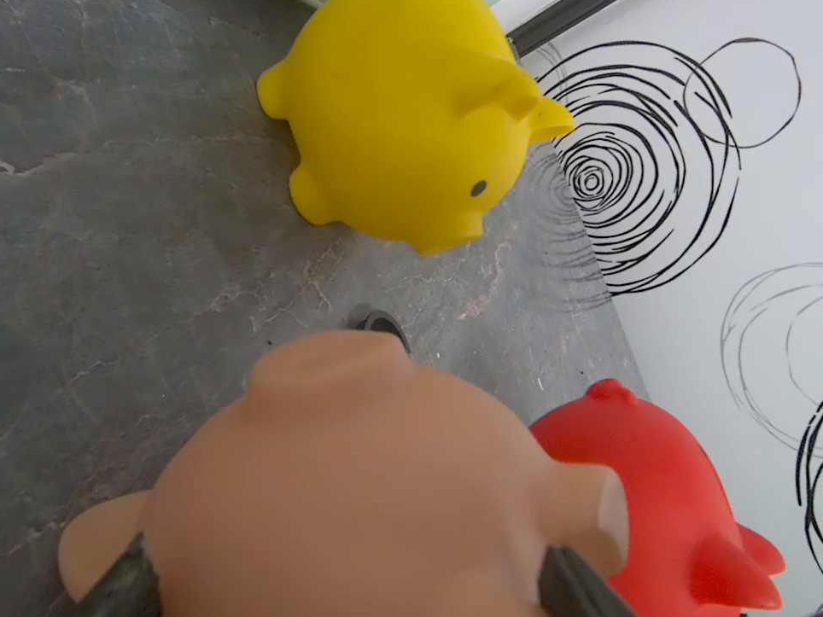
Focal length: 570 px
**On screen, must the red piggy bank seen at x=701, y=565 move down or up to reach the yellow piggy bank seen at x=399, y=89? Format: JSON**
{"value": "up"}

**Is the width of the yellow piggy bank seen at x=399, y=89 under 20 cm? Format: JSON**
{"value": true}

**For a robot that picked up the red piggy bank seen at x=701, y=565, which way would it carry it to reach the yellow piggy bank seen at x=399, y=89, left or right in the frame? Format: JSON**
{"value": "left"}

